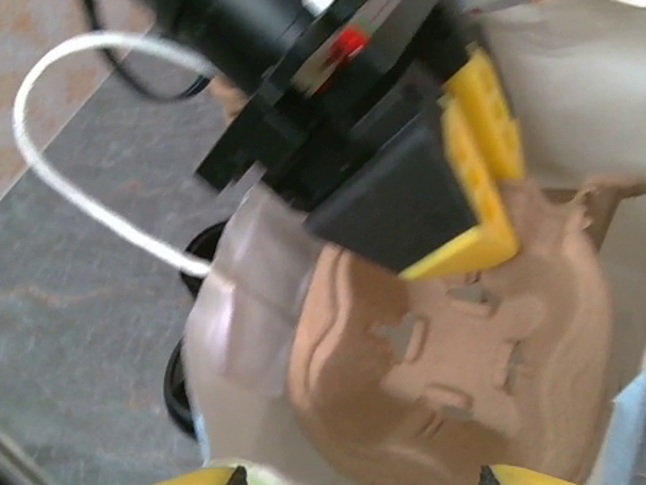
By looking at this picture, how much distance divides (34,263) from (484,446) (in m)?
0.58

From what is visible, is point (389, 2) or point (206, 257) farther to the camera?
point (206, 257)

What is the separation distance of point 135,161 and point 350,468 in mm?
558

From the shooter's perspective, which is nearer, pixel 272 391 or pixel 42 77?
pixel 272 391

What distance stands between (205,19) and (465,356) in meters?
0.14

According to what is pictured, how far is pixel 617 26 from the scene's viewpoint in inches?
7.82

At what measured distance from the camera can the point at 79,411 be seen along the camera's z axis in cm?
51.5

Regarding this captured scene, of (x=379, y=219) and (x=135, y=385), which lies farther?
(x=135, y=385)

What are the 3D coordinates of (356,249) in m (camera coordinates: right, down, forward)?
(0.011, 0.002, 0.185)

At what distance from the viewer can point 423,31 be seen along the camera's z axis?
0.622 feet

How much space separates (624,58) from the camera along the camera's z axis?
0.20m

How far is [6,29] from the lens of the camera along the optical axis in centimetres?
73.9

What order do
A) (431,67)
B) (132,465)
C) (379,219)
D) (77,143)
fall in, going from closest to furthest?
(379,219) → (431,67) → (132,465) → (77,143)

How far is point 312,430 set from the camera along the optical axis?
7.21 inches

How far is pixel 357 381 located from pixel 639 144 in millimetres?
139

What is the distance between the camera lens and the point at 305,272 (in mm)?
214

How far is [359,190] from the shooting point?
0.17 meters

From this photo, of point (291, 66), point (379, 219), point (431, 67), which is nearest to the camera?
point (291, 66)

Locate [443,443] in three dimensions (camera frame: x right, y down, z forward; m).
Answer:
(0.041, 0.068, 0.187)

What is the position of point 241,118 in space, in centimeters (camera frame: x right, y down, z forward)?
(-2.1, -3.3, 15.4)

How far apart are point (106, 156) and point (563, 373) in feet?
2.07

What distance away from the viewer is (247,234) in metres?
0.21

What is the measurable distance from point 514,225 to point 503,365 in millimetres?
51
